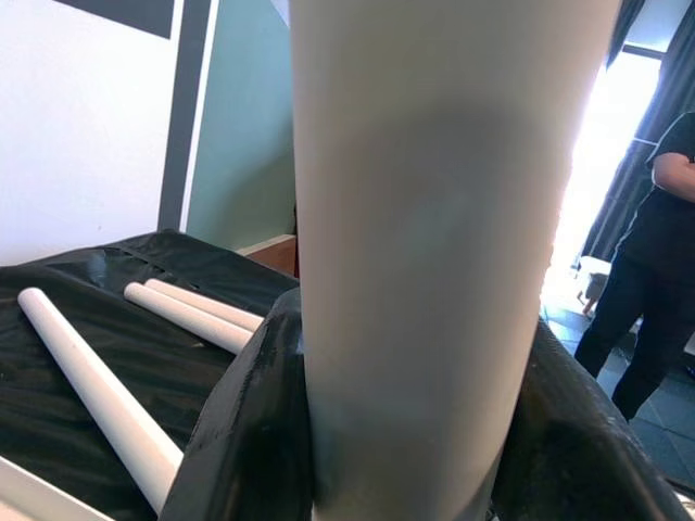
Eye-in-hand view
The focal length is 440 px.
From the camera, how far is pixel 514,487, in centimetres? Just the number.
=> 6
Looking at this photo, is pixel 152,258 or pixel 8,290 farther from where the picture was taken?
=> pixel 152,258
Which of these is closer to the viewer: pixel 133,255 or pixel 281,370?
=> pixel 281,370
Which is closer to the camera if you compare pixel 49,333 and pixel 534,385?
=> pixel 534,385
Please compute the straight-line distance between pixel 49,333 and pixel 514,487. (in centimetres) Just the number.
=> 52
If I drew a straight line from pixel 152,258 to pixel 8,290, how long would it be, in centimetres? Just the number.
=> 20
